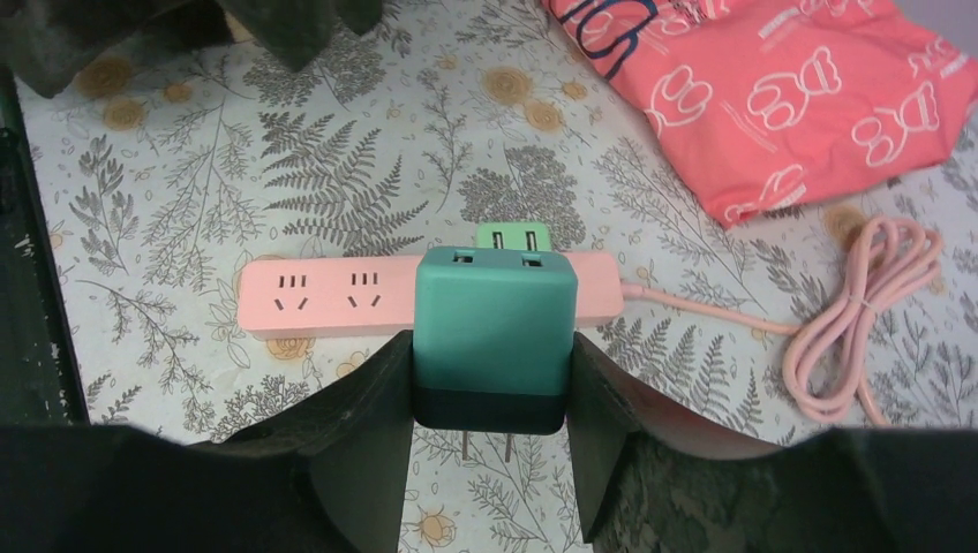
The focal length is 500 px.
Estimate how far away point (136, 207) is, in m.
0.331
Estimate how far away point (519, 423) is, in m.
0.128
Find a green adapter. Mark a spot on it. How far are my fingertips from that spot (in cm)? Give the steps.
Where the fingertips would meet: pixel (491, 343), depth ≈ 14.9 cm
Green adapter: pixel (513, 236), depth ≈ 26.7 cm
Forward = object depth − fingertip depth = 26.7 − 14.9 = 11.8 cm
Right of the fingertips ≈ 1.1 cm
Down from the fingertips ≈ -4.3 cm
Distance = √(forward² + right² + down²) = √(11.8² + 1.1² + (-4.3)²) = 12.6 cm
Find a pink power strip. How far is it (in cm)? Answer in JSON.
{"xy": [311, 295], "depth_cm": 29.2}
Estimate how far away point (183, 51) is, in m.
0.382
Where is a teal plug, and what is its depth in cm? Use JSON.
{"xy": [494, 317], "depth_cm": 12.2}
